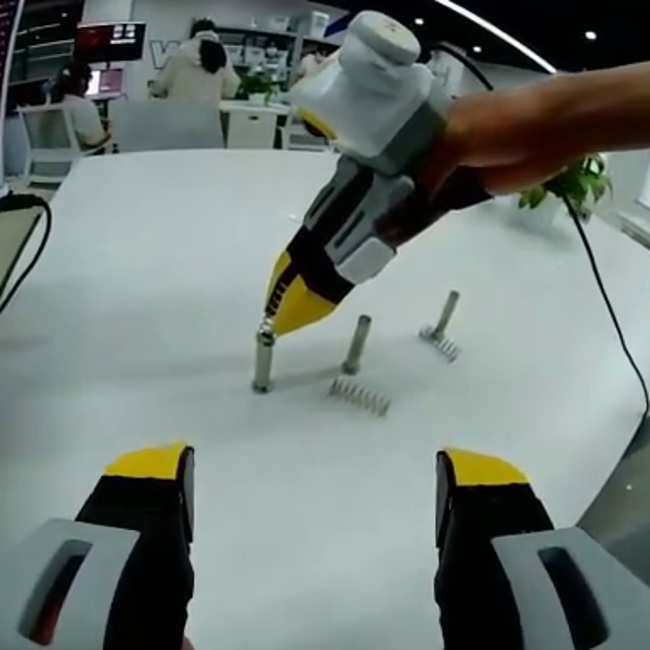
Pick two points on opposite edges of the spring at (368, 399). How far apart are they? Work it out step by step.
Real span: about 5.3 cm
Edge pixels: (331, 383), (389, 408)
Span in the image = sqrt((389 - 331)^2 + (408 - 383)^2) = 63 px
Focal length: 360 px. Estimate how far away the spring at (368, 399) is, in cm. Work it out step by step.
Distance from the camera = focal length * real span / span in the image = 360 * 5.3 / 63 = 30.3 cm
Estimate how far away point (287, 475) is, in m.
0.221
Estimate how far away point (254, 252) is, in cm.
48.5
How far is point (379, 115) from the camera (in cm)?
16.1
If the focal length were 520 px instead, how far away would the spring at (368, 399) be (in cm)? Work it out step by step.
Distance from the camera = focal length * real span / span in the image = 520 * 5.3 / 63 = 43.7 cm
